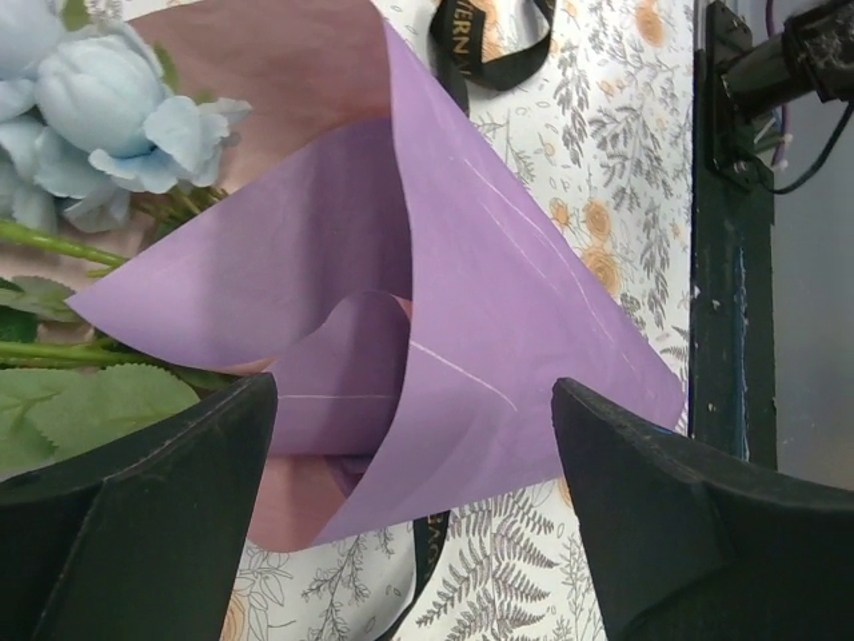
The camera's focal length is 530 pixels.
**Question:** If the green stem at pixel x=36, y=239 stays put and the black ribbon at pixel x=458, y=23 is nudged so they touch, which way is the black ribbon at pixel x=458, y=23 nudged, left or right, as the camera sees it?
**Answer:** Left.

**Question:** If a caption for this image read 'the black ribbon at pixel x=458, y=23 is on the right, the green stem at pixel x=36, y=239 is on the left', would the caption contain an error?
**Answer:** No.

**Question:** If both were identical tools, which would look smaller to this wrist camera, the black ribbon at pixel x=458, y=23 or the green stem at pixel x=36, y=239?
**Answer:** The black ribbon.

